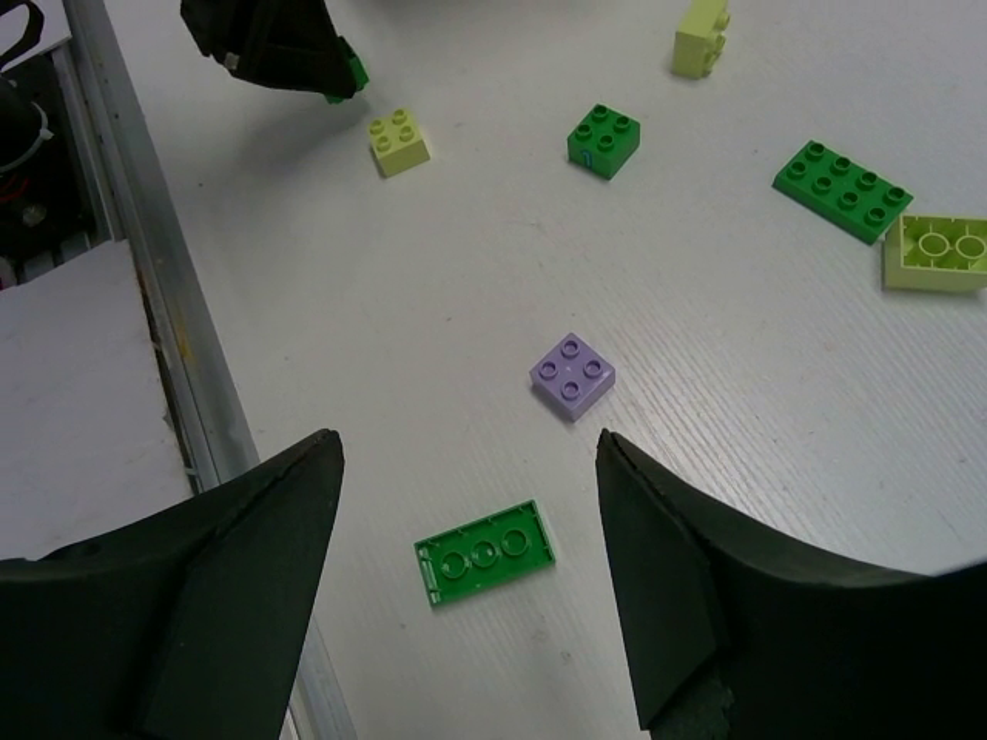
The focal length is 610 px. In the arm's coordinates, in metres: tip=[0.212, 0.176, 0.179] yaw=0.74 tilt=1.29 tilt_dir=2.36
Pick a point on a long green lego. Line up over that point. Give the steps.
Long green lego: at (498, 548)
Going straight down, the gripper lands at: (535, 539)
Error right in the image: about -0.018 m
Error up in the image: about -0.004 m
Image right, in the arm's axes = (cos(yaw), sin(yaw)) = (cos(0.74), sin(0.74)) = (0.738, 0.674)
Image up, in the arm's axes = (-sin(yaw), cos(yaw)) = (-0.674, 0.738)
Move = error right * image right + error up * image up = -0.018 * (0.738, 0.674) + (-0.004) * (-0.674, 0.738) = (-0.011, -0.015) m
New position = tip + move = (0.212, 0.176) + (-0.011, -0.015) = (0.201, 0.161) m
Length of the move = sqrt((-0.011)^2 + (-0.015)^2) = 0.019 m
Lined up already (within 0.02 m)? 0.019 < 0.02, so yes
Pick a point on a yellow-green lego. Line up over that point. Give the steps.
Yellow-green lego: at (933, 253)
Going straight down, the gripper lands at: (535, 539)
Error right in the image: about 0.208 m
Error up in the image: about 0.137 m
Image right, in the arm's axes = (cos(yaw), sin(yaw)) = (cos(0.74), sin(0.74)) = (0.738, 0.674)
Image up, in the arm's axes = (-sin(yaw), cos(yaw)) = (-0.674, 0.738)
Move = error right * image right + error up * image up = 0.208 * (0.738, 0.674) + 0.137 * (-0.674, 0.738) = (0.061, 0.241) m
New position = tip + move = (0.212, 0.176) + (0.061, 0.241) = (0.273, 0.417) m
Length of the move = sqrt(0.061^2 + 0.241^2) = 0.249 m
Lined up already (within 0.02 m)? 0.249 >= 0.02, so no
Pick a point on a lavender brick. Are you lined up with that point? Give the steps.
Lavender brick: at (571, 376)
Going straight down, the gripper lands at: (535, 539)
Error right in the image: about 0.020 m
Error up in the image: about 0.079 m
Image right, in the arm's axes = (cos(yaw), sin(yaw)) = (cos(0.74), sin(0.74)) = (0.738, 0.674)
Image up, in the arm's axes = (-sin(yaw), cos(yaw)) = (-0.674, 0.738)
Move = error right * image right + error up * image up = 0.020 * (0.738, 0.674) + 0.079 * (-0.674, 0.738) = (-0.038, 0.072) m
New position = tip + move = (0.212, 0.176) + (-0.038, 0.072) = (0.174, 0.248) m
Length of the move = sqrt((-0.038)^2 + 0.072^2) = 0.081 m
Lined up (within 0.02 m)? 0.081 >= 0.02, so no
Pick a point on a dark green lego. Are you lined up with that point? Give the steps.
Dark green lego: at (821, 178)
Going straight down, the gripper lands at: (535, 539)
Error right in the image: about 0.163 m
Error up in the image: about 0.190 m
Image right, in the arm's axes = (cos(yaw), sin(yaw)) = (cos(0.74), sin(0.74)) = (0.738, 0.674)
Image up, in the arm's axes = (-sin(yaw), cos(yaw)) = (-0.674, 0.738)
Move = error right * image right + error up * image up = 0.163 * (0.738, 0.674) + 0.190 * (-0.674, 0.738) = (-0.008, 0.250) m
New position = tip + move = (0.212, 0.176) + (-0.008, 0.250) = (0.204, 0.426) m
Length of the move = sqrt((-0.008)^2 + 0.250^2) = 0.250 m
Lined up (within 0.02 m)? 0.250 >= 0.02, so no
